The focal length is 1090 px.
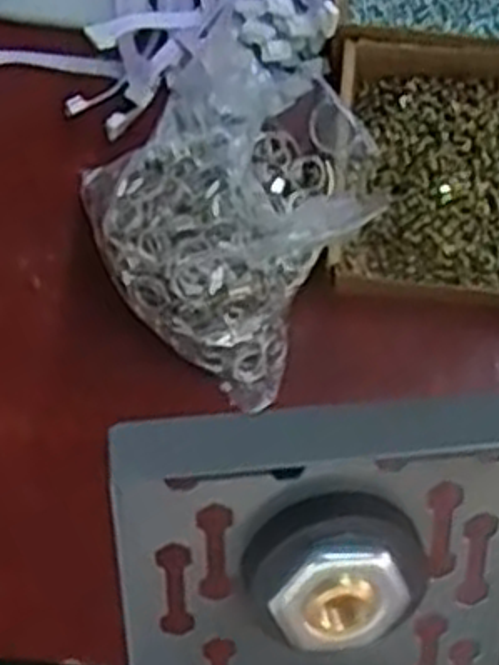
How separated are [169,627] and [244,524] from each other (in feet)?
0.082

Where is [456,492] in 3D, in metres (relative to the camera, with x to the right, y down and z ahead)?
(0.035, 0.027, 0.182)

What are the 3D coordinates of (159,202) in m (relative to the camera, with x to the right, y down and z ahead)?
(-0.044, -0.063, 0.540)

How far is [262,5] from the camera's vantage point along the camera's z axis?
598mm

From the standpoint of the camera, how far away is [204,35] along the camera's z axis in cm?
60.7

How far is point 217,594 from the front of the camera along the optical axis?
18.6cm

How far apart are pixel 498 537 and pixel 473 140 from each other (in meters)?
0.421

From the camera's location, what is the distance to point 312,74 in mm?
613

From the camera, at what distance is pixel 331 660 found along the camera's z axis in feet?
0.644

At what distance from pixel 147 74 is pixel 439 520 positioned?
47.0cm

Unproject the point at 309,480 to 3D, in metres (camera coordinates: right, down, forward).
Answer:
(0.010, 0.024, 0.177)

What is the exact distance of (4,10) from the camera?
0.639m

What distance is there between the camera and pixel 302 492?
17.8 centimetres

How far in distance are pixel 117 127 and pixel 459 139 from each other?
0.618 ft

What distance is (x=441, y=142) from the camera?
0.581m

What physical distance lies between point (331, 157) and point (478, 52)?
10.4 cm

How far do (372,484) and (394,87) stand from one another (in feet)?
1.537

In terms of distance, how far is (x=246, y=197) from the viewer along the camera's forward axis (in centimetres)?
55.2
